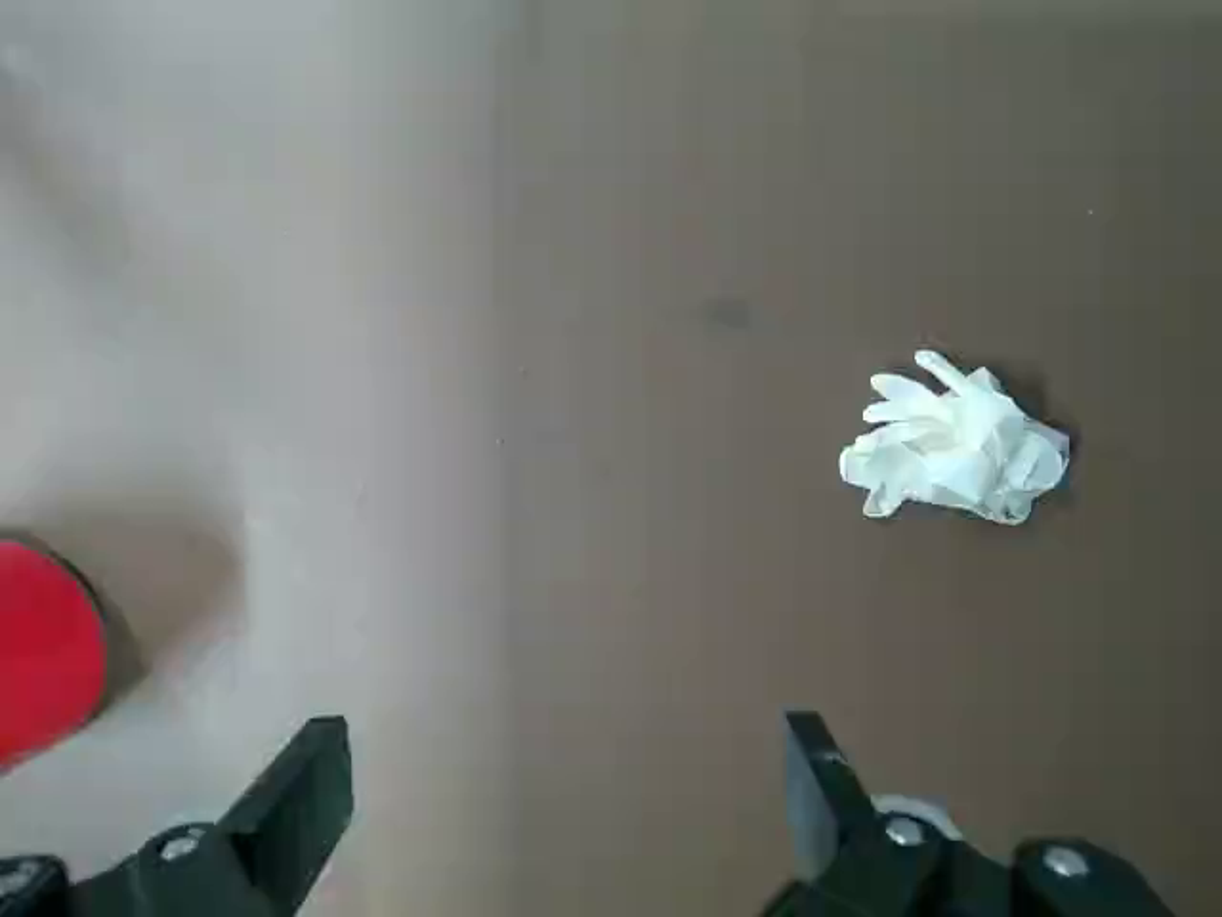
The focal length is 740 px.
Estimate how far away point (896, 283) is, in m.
0.56
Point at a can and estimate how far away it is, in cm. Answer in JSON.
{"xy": [37, 650], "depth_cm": 53.7}
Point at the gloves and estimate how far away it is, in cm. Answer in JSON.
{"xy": [957, 446], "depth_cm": 54.1}
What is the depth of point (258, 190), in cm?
57.2
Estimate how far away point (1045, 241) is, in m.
0.55
